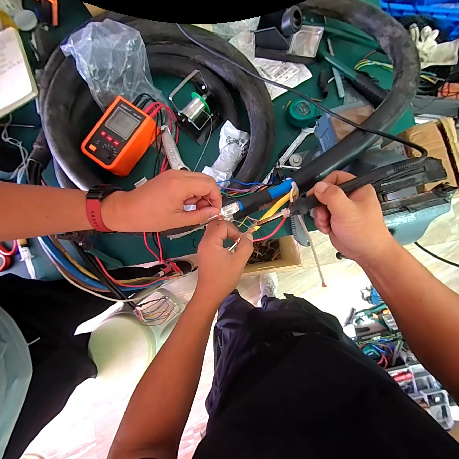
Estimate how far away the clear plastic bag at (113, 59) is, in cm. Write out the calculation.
Opposite edges: (60, 47), (167, 104)
True size ~ 27.4 cm
Size in pixels = sqrt((167 - 60)**2 + (104 - 47)**2) = 121 px
Focal length ~ 210 px
Depth = focal length * true size / size in pixels = 210 * 27.4 / 121 = 47.6 cm
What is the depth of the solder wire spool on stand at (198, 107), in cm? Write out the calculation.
Opposite edges: (182, 80), (207, 139)
True size ~ 15.1 cm
Size in pixels = sqrt((207 - 182)**2 + (139 - 80)**2) = 64 px
Depth = focal length * true size / size in pixels = 210 * 15.1 / 64 = 49.5 cm
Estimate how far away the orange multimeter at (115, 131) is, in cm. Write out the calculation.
Opposite edges: (141, 110), (99, 165)
True size ~ 16.4 cm
Size in pixels = sqrt((141 - 99)**2 + (165 - 110)**2) = 69 px
Depth = focal length * true size / size in pixels = 210 * 16.4 / 69 = 49.9 cm
